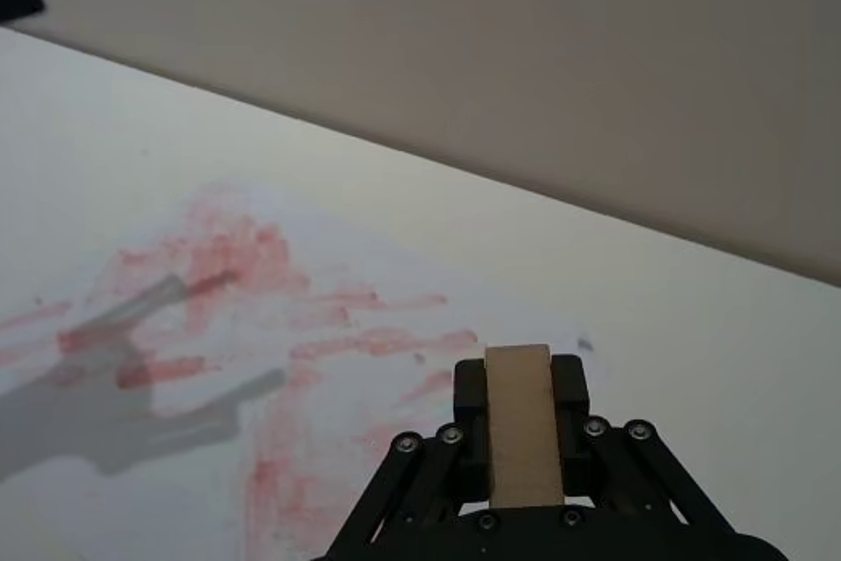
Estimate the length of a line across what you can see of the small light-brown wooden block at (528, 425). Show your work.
Physical size ≈ 1.6 cm
Edges: (489, 427), (555, 424)
Apparent size = sqrt((555 - 489)^2 + (427 - 424)^2) = 66 px
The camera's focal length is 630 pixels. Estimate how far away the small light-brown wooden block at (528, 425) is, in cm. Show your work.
Depth = focal length * physical size / apparent size = 630 * 1.6 / 66 = 15.3 cm
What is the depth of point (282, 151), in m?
0.455
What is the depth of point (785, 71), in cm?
32.9
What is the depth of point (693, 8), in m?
0.332
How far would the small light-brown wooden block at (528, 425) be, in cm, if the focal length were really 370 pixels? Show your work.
Depth = focal length * physical size / apparent size = 370 * 1.6 / 66 = 9.0 cm
